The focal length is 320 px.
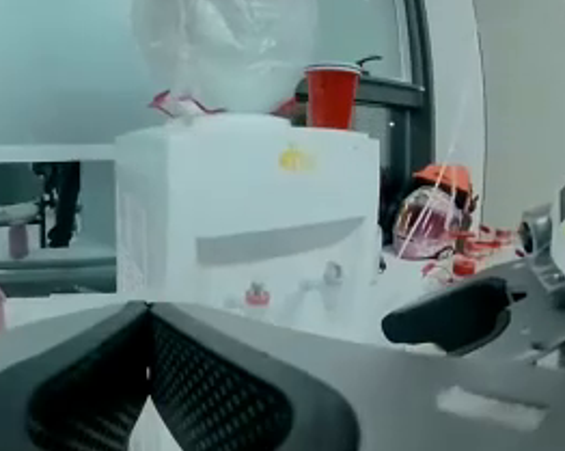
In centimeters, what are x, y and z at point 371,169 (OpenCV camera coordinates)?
(11.9, -7.0, 45.2)

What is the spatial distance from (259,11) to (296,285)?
1.137 ft

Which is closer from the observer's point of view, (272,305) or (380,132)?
(272,305)

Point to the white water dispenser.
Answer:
(244, 214)

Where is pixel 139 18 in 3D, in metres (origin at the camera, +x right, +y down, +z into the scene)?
(-0.176, -0.282, 0.352)

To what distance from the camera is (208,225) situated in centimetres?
31.4

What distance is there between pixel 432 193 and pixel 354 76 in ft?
3.801

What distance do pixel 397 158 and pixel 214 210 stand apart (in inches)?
63.46

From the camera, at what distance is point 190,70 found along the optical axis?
0.333m

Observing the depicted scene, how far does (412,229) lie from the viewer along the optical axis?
1400mm

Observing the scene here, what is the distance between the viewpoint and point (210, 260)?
0.363 meters

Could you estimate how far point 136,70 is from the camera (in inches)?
32.69

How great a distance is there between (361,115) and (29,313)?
1710mm

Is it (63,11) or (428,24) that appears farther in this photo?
(428,24)

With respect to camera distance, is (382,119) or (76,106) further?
(382,119)

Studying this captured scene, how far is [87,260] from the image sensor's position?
92.4cm

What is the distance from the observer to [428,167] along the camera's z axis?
5.199ft

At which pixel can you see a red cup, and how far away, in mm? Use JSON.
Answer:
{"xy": [331, 96], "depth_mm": 422}

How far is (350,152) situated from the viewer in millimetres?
416
